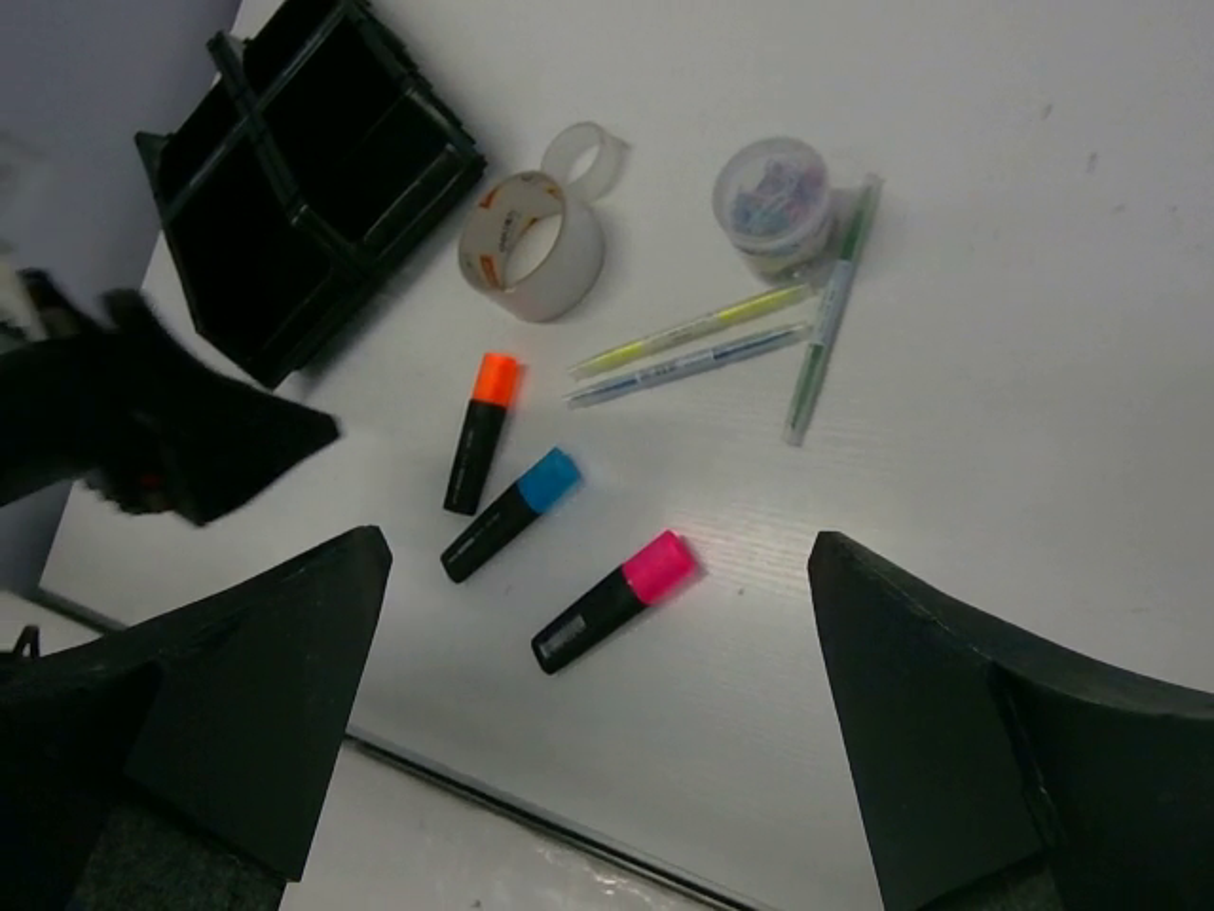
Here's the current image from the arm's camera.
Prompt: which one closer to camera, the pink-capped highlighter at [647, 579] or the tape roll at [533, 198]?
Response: That would be the pink-capped highlighter.

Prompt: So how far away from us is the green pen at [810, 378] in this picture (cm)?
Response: 38.4 cm from the camera.

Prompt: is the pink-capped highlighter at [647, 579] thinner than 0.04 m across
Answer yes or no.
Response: yes

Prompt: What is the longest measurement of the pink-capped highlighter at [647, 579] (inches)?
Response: I'd say 4.2 in.

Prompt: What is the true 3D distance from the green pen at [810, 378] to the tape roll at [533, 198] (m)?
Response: My estimate is 0.228 m.

